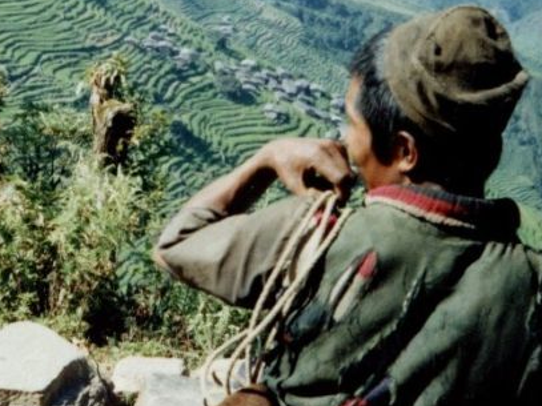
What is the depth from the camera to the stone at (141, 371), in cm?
370.3
